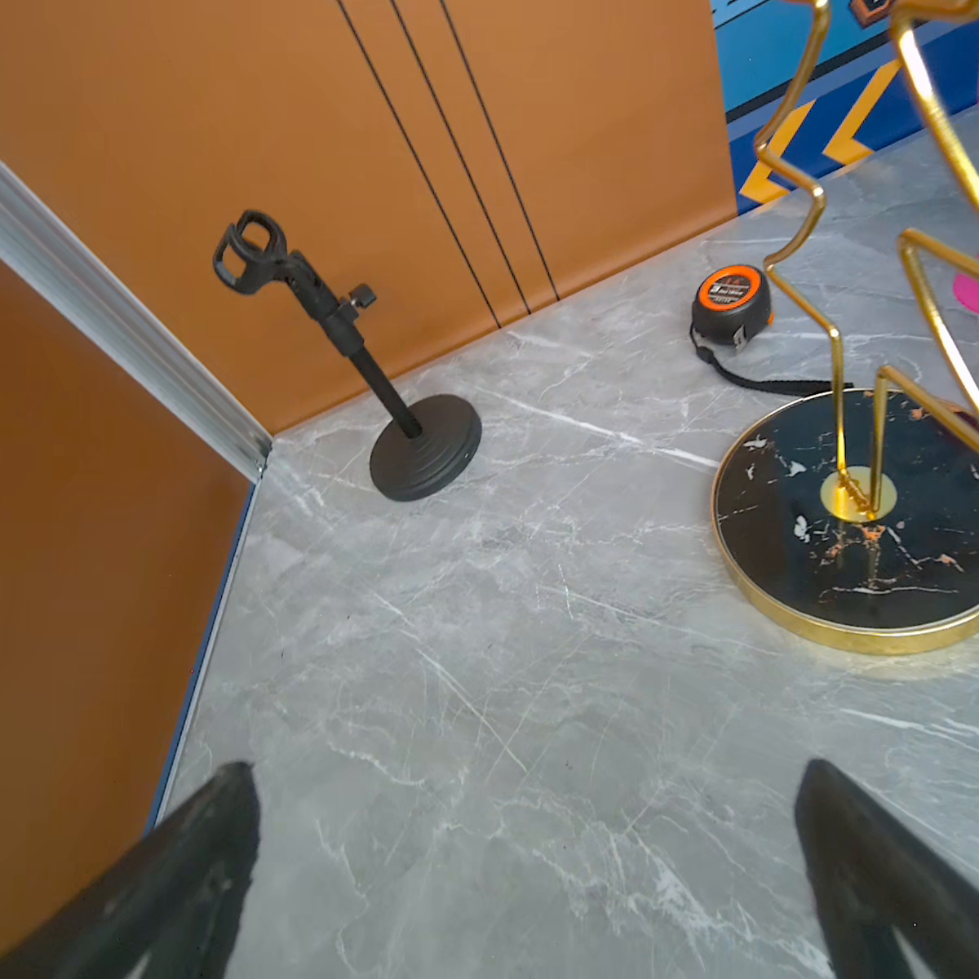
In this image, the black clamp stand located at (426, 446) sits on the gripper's left.
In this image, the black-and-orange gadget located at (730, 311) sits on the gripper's right.
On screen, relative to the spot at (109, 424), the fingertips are lower.
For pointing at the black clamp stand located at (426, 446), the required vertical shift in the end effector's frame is down.
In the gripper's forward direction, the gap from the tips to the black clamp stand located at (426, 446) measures 380 mm.
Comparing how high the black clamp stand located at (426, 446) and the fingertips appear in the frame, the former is higher.
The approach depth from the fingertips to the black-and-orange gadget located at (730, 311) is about 358 mm.
